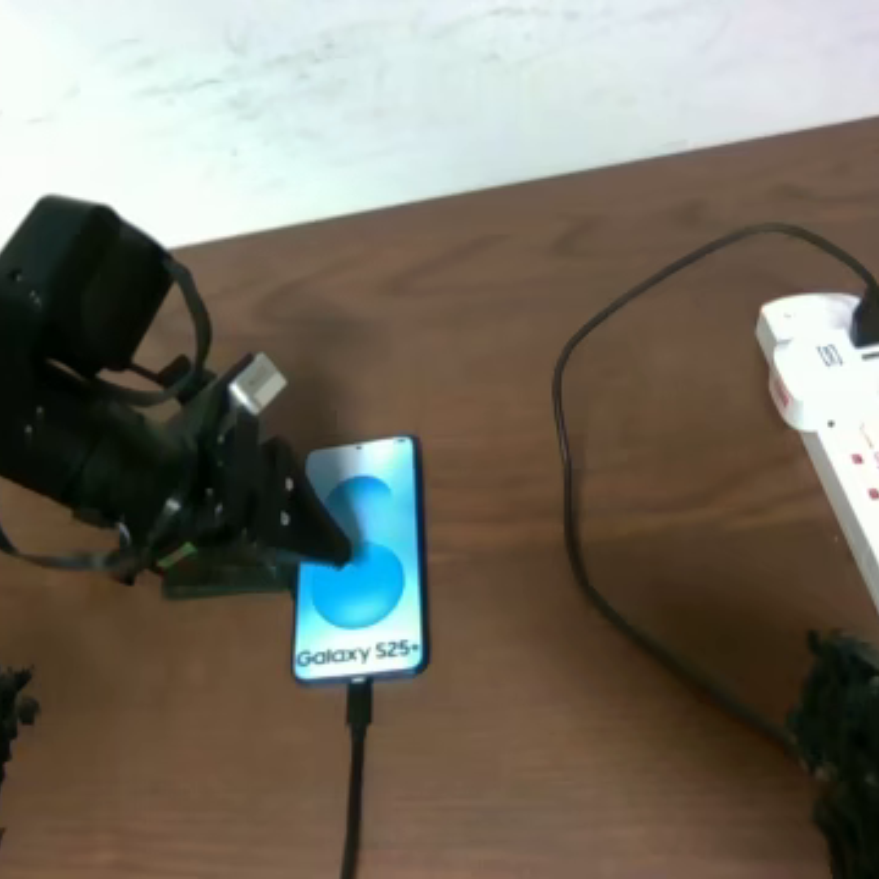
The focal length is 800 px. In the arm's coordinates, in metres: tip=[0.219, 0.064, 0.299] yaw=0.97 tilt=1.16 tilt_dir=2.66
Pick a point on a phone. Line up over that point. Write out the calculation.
Phone: at (362, 638)
Where the gripper would land: below the picture
Error right in the picture ≈ -0.088 m
Error up in the picture ≈ 0.165 m
Picture right, in the arm's axes = (cos(yaw), sin(yaw)) = (cos(0.97), sin(0.97)) = (0.565, 0.825)
Picture up, in the arm's axes = (-sin(yaw), cos(yaw)) = (-0.825, 0.565)
Move = error right × picture right + error up × picture up = -0.088 × (0.565, 0.825) + 0.165 × (-0.825, 0.565) = (-0.186, 0.021) m
New position = tip + move = (0.219, 0.064) + (-0.186, 0.021) = (0.033, 0.085) m
Distance to move = √((-0.186)² + 0.021²) = 0.187 m
Lined up before the move (within 0.02 m)? 0.187 ≥ 0.02, so no
